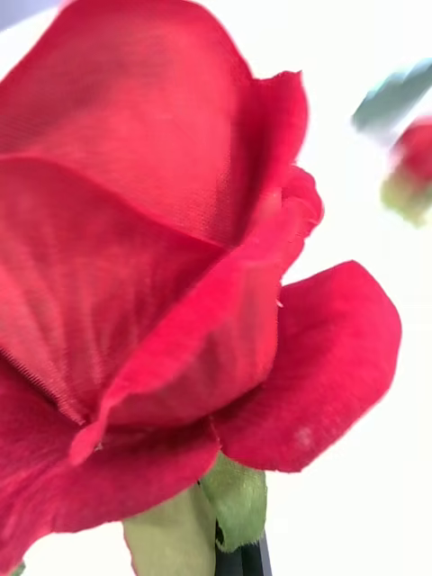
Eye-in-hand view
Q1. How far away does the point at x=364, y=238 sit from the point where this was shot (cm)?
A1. About 31.0 cm

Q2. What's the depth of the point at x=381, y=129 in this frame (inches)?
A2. About 14.1 in

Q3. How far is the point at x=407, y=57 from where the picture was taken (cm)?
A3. About 39.9 cm

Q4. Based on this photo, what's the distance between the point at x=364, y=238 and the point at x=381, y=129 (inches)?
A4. About 5.3 in

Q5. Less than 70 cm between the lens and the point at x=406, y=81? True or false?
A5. True

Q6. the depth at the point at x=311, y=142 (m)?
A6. About 0.344 m

